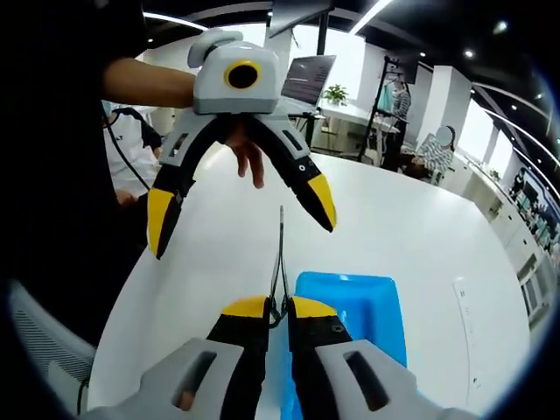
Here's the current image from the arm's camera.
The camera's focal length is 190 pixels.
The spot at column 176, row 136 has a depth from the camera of 5.1 in.
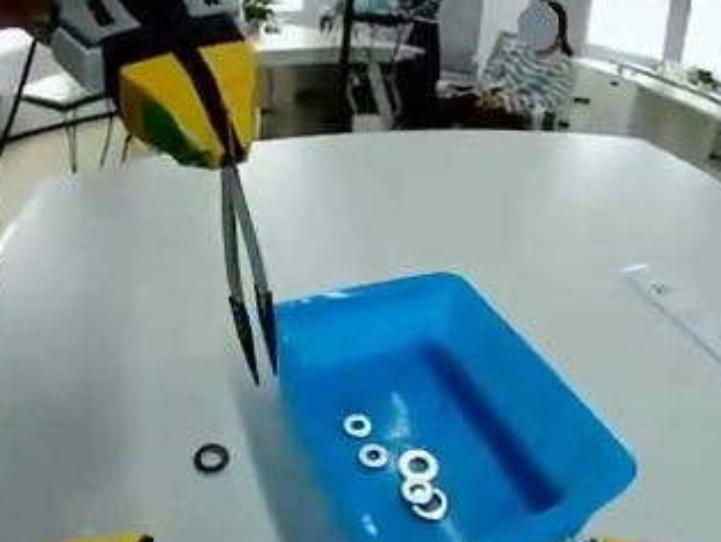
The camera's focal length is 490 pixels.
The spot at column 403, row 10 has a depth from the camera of 68.2 in.
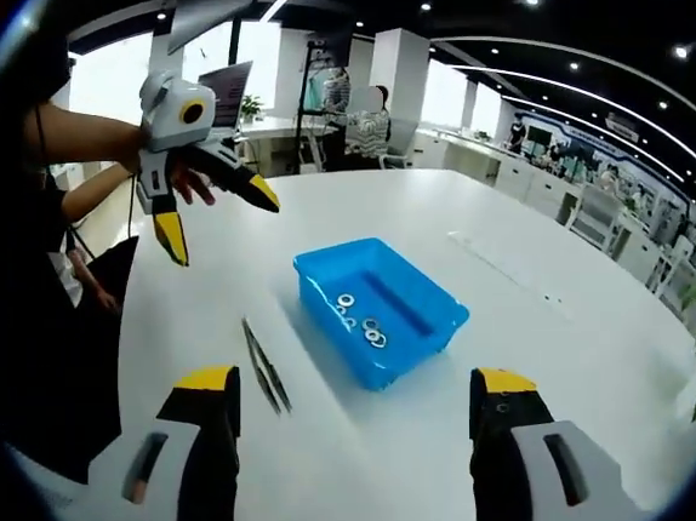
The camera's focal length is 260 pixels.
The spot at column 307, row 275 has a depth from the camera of 10.4 in.
